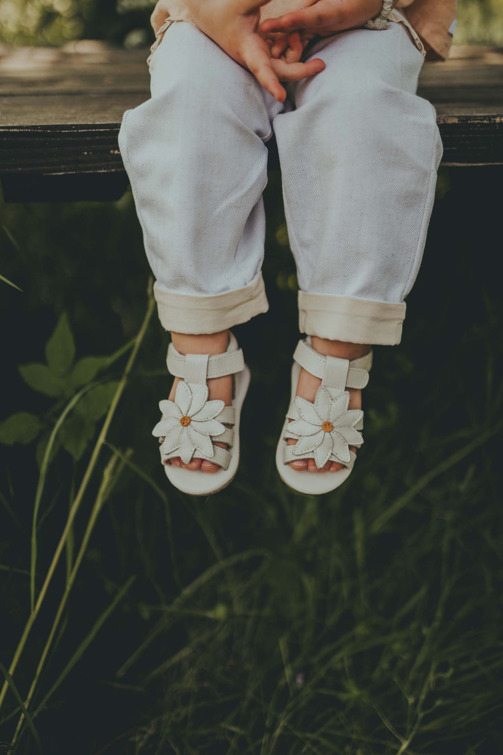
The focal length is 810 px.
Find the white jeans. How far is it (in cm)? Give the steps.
Position in the image: (323, 183)
Edge pixels: (128, 174), (434, 189)
Apparent span = sqrt((434 - 128)^2 + (189 - 174)^2) = 306 px
Real span: about 22.7 cm
Distance = focal length * real span / apparent span = 810 * 22.7 / 306 = 60.1 cm
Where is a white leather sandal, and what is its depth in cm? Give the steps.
Position in the image: (202, 419)
Edge pixels: (193, 494), (231, 333)
Apparent span = sqrt((231 - 193)^2 + (494 - 333)^2) = 165 px
Real span: about 12.8 cm
Distance = focal length * real span / apparent span = 810 * 12.8 / 165 = 62.8 cm
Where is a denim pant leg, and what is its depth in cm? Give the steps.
Position in the image: (359, 184)
Edge pixels: (352, 340), (366, 30)
Apparent span = sqrt((366 - 352)^2 + (340 - 30)^2) = 310 px
Real span: about 23.0 cm
Distance = focal length * real span / apparent span = 810 * 23.0 / 310 = 60.1 cm
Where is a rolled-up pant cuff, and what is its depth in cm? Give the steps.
Position in the image: (210, 309)
Edge pixels: (158, 313), (267, 301)
Apparent span = sqrt((267 - 158)^2 + (313 - 301)^2) = 110 px
Real span: about 8.3 cm
Distance = focal length * real span / apparent span = 810 * 8.3 / 110 = 61.1 cm
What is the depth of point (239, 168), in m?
0.606
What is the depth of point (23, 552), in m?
0.742
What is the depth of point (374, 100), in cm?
58.6
